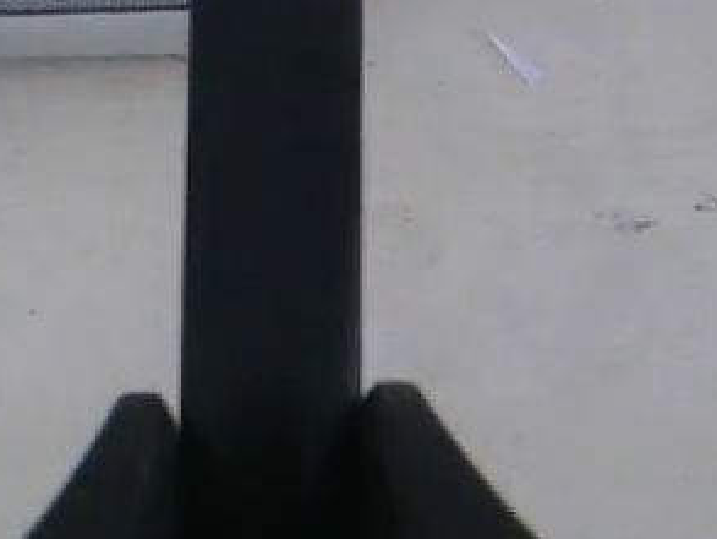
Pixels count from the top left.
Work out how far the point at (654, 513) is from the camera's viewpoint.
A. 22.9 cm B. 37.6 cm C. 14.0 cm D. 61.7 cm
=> A. 22.9 cm
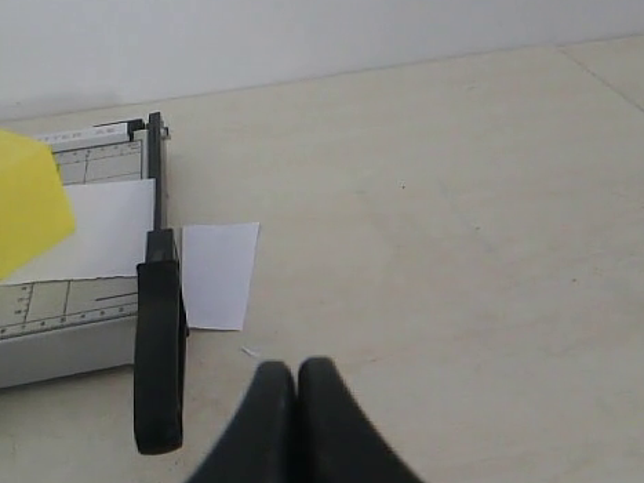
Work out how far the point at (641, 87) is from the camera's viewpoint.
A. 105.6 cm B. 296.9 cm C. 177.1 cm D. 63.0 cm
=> D. 63.0 cm
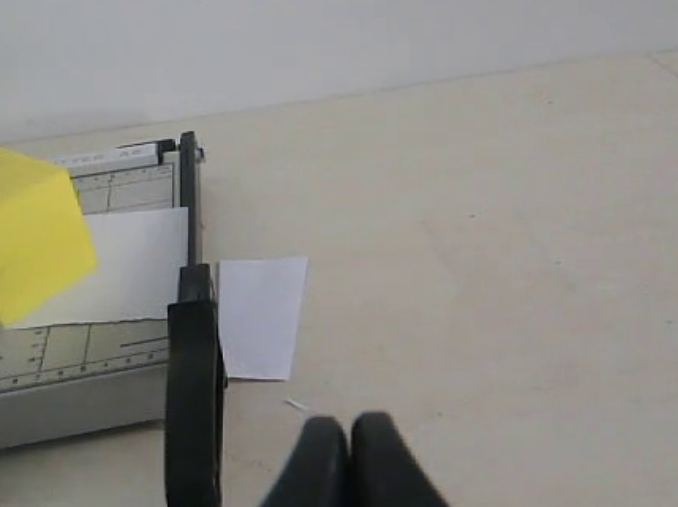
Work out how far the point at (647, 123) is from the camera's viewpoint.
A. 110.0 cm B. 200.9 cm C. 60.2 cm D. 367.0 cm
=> C. 60.2 cm
